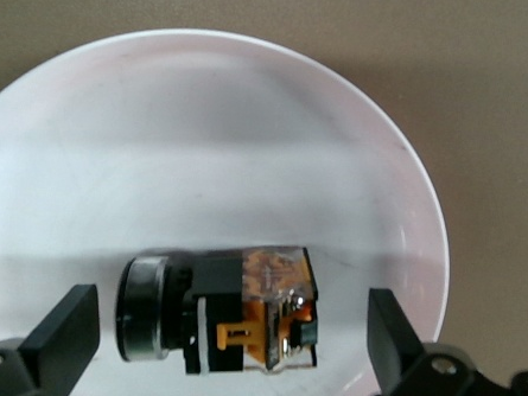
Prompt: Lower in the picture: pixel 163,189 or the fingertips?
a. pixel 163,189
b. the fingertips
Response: b

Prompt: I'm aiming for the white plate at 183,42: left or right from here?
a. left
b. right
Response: a

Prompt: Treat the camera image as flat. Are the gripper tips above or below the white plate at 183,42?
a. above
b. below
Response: b

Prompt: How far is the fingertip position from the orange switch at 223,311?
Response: 0.019 meters

